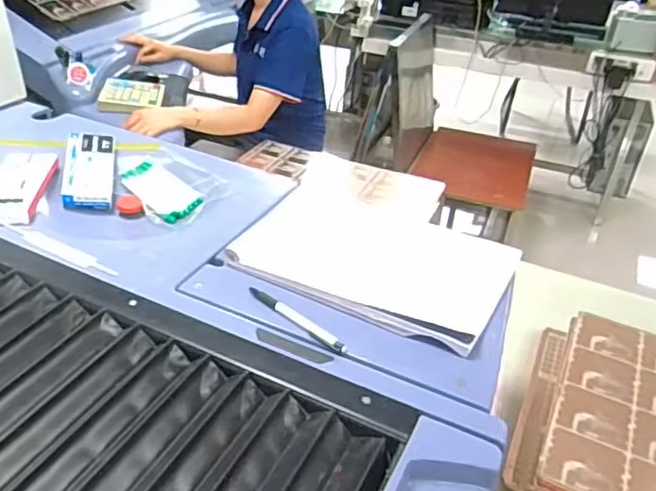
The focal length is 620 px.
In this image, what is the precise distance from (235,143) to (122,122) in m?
0.475

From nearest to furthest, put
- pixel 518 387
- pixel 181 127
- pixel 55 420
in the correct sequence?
1. pixel 55 420
2. pixel 518 387
3. pixel 181 127

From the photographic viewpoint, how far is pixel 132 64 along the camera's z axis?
1803mm

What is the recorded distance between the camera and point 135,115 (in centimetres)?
148.2

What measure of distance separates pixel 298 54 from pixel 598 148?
55.62 inches

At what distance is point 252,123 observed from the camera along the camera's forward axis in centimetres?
164.2

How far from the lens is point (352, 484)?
1.700ft

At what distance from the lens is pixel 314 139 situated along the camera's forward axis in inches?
77.88

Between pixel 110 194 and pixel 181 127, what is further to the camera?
pixel 181 127

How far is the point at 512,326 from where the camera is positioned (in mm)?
1048

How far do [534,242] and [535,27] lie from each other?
2.970 ft

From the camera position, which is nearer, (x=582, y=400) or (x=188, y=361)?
(x=188, y=361)

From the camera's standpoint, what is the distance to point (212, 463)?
0.532 metres

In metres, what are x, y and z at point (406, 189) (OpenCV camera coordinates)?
(0.192, -0.140, 1.539)

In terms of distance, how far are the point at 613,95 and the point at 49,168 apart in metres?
2.111

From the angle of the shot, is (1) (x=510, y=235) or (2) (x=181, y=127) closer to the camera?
(2) (x=181, y=127)

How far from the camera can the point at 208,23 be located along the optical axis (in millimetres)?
2118

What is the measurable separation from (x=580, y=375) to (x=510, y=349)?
0.518 feet

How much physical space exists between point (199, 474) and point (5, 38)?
913 millimetres

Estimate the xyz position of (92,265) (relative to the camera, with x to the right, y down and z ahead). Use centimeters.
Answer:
(-28.2, 2.4, 72.0)

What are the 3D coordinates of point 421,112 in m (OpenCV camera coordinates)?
(0.418, -0.606, 2.837)

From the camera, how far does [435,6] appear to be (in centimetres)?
248.9

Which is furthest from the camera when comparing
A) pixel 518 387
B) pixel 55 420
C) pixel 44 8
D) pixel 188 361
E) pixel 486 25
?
pixel 486 25
